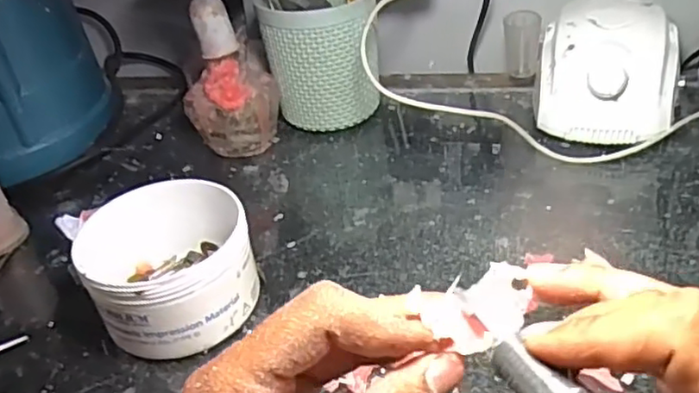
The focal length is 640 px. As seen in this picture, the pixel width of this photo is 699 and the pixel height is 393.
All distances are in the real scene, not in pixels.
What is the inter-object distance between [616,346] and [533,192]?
294mm

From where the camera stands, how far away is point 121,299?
0.333 m

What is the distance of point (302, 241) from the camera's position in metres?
0.434

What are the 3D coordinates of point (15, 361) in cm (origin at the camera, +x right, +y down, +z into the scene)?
(-18.9, 9.4, 37.7)

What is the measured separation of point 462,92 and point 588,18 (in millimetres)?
130

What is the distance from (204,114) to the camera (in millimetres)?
493

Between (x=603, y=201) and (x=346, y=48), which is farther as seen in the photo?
(x=346, y=48)

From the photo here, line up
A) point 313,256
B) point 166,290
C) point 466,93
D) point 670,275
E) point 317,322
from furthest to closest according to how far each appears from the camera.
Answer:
1. point 466,93
2. point 313,256
3. point 670,275
4. point 166,290
5. point 317,322

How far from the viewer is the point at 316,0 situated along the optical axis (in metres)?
0.546

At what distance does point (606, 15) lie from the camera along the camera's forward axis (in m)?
0.492

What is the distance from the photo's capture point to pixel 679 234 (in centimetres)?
39.9

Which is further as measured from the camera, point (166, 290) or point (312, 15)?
point (312, 15)

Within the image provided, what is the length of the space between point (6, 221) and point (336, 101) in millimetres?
254

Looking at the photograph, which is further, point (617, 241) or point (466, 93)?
point (466, 93)

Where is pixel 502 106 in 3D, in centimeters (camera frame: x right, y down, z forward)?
(13.6, -8.0, 56.2)

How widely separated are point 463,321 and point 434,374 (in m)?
0.021

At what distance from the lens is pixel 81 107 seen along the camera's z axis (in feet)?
1.763

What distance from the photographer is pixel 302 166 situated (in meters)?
0.508

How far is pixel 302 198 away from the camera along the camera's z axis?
1.555 ft

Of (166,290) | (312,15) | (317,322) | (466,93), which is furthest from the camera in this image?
(466,93)

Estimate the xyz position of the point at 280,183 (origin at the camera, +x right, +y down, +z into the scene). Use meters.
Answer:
(-0.052, -0.010, 0.494)

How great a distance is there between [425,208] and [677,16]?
34.5 centimetres

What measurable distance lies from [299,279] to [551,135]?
0.230 meters
